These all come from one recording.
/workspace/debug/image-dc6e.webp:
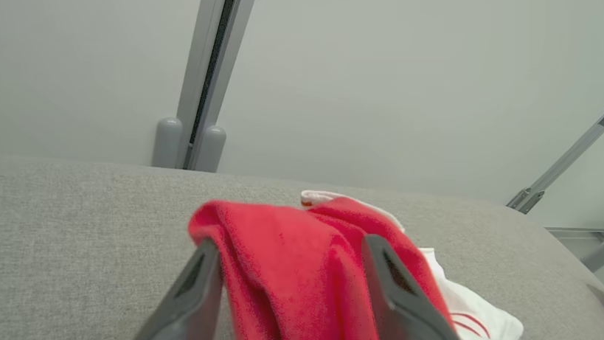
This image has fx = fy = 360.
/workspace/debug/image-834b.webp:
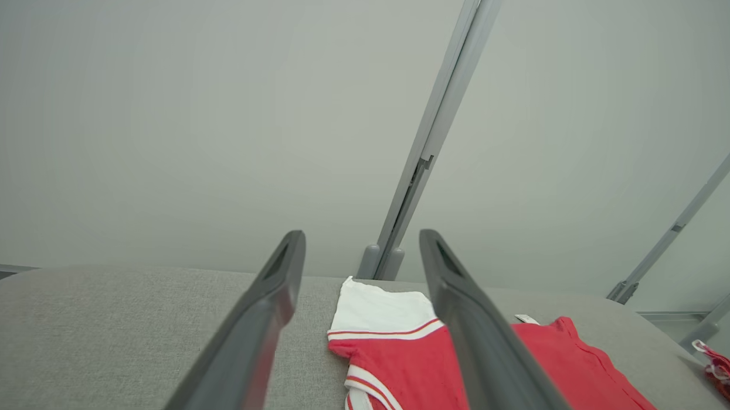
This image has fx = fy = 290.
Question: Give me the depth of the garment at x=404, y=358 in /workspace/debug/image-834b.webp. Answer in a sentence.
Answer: The camera is 291 millimeters from the garment at x=404, y=358 in /workspace/debug/image-834b.webp.

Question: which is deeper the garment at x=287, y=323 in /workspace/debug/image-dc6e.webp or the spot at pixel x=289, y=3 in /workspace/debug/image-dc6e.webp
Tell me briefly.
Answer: Farther: the spot at pixel x=289, y=3 in /workspace/debug/image-dc6e.webp

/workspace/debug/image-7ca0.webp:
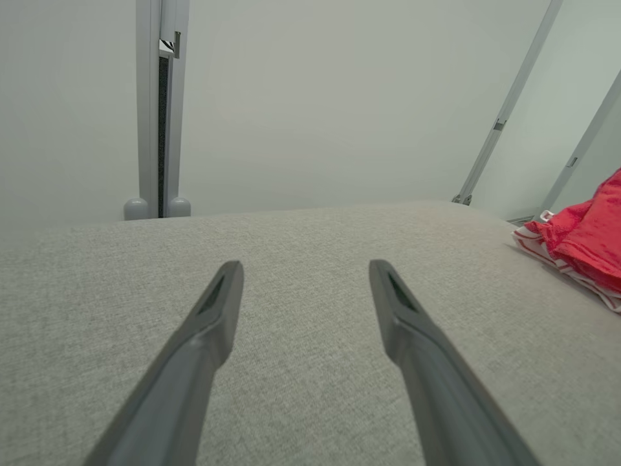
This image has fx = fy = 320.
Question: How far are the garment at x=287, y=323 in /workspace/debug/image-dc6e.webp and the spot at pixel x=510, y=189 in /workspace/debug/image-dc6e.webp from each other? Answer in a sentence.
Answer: I get 1134 millimeters.

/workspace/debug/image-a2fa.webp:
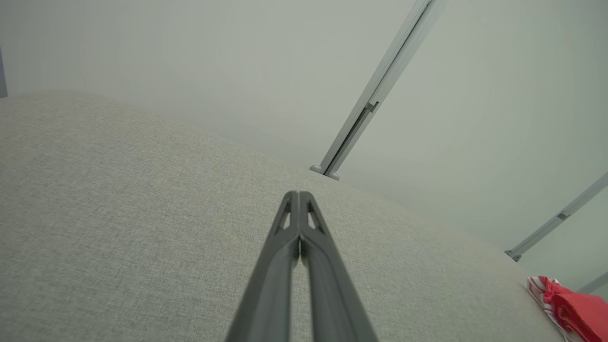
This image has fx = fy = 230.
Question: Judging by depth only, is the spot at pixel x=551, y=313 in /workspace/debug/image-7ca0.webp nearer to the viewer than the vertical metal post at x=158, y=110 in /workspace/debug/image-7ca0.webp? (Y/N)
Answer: Y

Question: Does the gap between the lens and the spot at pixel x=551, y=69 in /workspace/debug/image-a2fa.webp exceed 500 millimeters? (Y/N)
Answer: Y

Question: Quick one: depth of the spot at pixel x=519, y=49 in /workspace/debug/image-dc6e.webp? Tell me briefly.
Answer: 724 millimeters or so.

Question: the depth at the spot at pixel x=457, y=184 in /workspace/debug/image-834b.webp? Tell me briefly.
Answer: Roughly 713 millimeters.

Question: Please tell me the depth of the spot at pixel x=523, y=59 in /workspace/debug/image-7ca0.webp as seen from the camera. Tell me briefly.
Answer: About 941 millimeters from the camera.

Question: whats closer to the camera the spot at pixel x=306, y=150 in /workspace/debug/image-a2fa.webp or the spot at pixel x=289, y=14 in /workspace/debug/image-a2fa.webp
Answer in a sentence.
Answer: That's the spot at pixel x=289, y=14 in /workspace/debug/image-a2fa.webp.

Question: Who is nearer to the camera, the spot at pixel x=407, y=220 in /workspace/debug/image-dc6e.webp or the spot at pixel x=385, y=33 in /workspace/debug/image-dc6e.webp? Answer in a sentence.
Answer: The spot at pixel x=407, y=220 in /workspace/debug/image-dc6e.webp is closest.

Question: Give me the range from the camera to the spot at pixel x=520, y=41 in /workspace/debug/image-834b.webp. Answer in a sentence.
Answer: I'd say 583 millimeters.

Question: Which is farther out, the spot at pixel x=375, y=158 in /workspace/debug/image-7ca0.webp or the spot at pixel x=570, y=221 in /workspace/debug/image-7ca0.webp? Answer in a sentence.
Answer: I think the spot at pixel x=375, y=158 in /workspace/debug/image-7ca0.webp.

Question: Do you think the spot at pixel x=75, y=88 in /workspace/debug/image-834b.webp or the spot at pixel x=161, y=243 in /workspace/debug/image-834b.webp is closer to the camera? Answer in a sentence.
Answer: The spot at pixel x=75, y=88 in /workspace/debug/image-834b.webp is nearer the lens.

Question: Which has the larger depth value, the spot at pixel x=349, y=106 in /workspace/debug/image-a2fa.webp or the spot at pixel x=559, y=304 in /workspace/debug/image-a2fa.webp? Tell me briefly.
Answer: the spot at pixel x=349, y=106 in /workspace/debug/image-a2fa.webp

